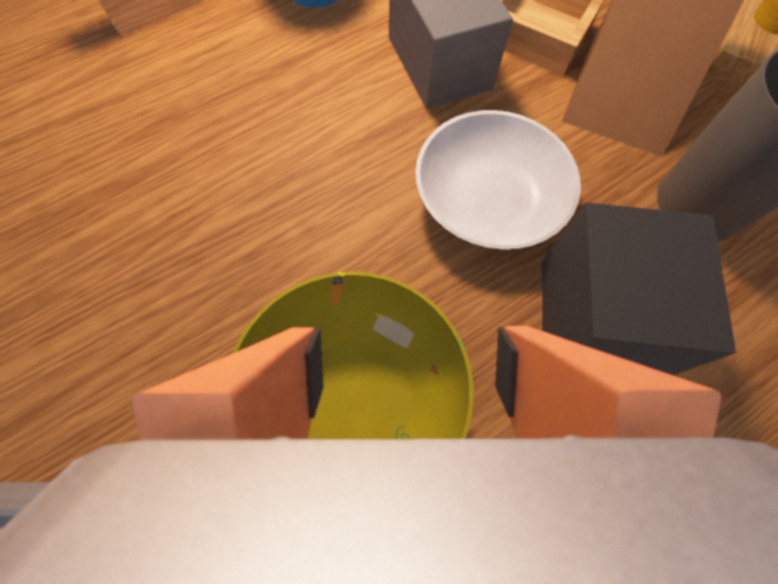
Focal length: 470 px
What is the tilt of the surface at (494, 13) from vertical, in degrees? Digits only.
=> 90
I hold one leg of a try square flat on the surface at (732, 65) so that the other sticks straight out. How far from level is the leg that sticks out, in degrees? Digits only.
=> 0
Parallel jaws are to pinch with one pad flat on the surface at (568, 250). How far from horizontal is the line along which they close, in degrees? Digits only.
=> 0
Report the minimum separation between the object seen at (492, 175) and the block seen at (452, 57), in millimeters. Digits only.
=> 38
